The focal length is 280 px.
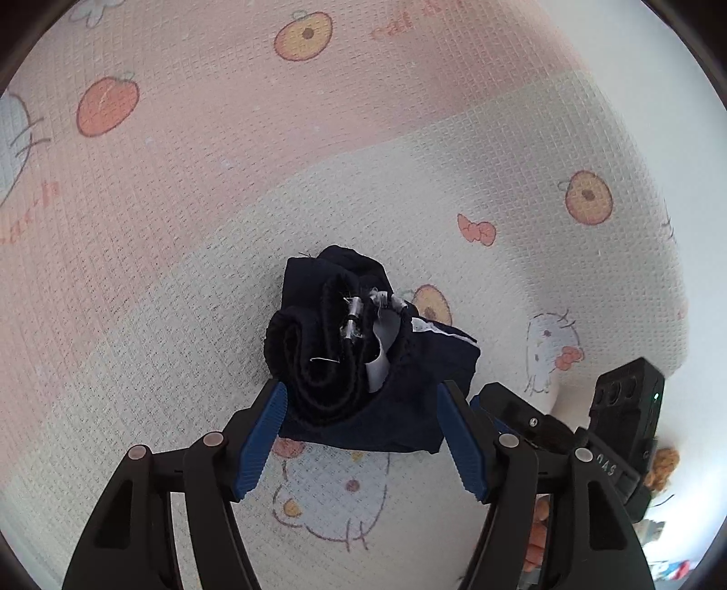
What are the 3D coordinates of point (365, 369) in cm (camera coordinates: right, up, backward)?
(0.2, -3.2, -14.0)

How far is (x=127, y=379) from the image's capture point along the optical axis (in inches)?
4.36

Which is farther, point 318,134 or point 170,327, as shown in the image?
point 318,134

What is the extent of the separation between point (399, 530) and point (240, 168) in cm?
29.6

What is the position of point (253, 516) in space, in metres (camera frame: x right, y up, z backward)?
(-0.065, -0.126, -0.125)

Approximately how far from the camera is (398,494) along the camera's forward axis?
6.92 inches

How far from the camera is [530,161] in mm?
231

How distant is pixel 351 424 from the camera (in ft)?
0.471

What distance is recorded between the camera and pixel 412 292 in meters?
0.220

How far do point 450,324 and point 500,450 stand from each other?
6.93 inches

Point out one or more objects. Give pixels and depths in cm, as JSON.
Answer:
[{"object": "patterned bedspread", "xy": [182, 227], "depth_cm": 14.4}, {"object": "dark folded garment", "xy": [364, 359], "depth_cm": 14.0}]

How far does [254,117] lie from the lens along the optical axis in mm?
179

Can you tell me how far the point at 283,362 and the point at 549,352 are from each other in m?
0.348

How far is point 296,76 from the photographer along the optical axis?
201mm

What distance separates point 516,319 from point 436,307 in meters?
0.133

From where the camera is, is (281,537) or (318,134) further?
(318,134)

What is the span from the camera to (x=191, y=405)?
128 millimetres
